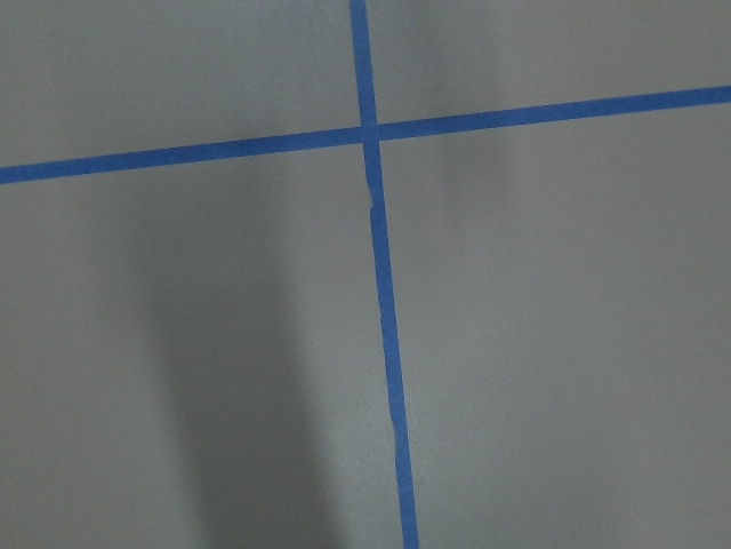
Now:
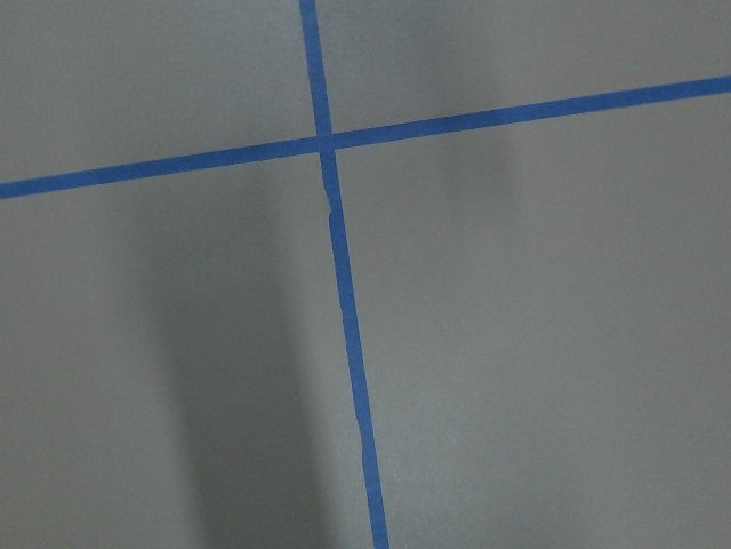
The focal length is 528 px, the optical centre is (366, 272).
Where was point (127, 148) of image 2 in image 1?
[159, 132]
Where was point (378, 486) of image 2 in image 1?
[411, 487]
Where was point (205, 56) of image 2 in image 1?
[245, 38]
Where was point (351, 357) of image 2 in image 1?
[388, 356]
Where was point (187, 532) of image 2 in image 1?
[213, 530]
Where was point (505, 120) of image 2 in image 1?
[555, 117]
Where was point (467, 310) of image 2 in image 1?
[508, 311]
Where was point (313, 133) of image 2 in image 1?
[357, 123]
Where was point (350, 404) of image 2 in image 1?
[385, 404]
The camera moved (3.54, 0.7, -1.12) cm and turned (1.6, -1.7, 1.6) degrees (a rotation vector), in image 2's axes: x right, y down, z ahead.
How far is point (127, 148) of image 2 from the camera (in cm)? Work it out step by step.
In image 1: (159, 132)
Lens distortion: small
With the camera's turn undone = (159, 132) rotated by (-1.6, 1.7, -1.6) degrees = (175, 155)
Parallax in x = 175 - 127 = 48 px
Pixels from centre = 175 - 366 = -191 px
Depth = (focal length × move right - pixels from centre × move ahead) / parallax = (528 × 3.54 - (-191) × (-1.12)) / 48 = (1869.12 - 213.92) / 48 = 1655.2 / 48 = 34.5 cm
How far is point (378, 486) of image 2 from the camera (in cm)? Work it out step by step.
In image 1: (411, 487)
Lens distortion: small
With the camera's turn undone = (411, 487) rotated by (-1.6, 1.7, -1.6) degrees = (434, 504)
Parallax in x = 434 - 378 = 56 px
Pixels from centre = 434 - 366 = 68 px
Depth = (focal length × move right - pixels from centre × move ahead) / parallax = (528 × 3.54 - 68 × (-1.12)) / 56 = (1869.12 - (-76.16)) / 56 = 1945.28 / 56 = 34.7 cm
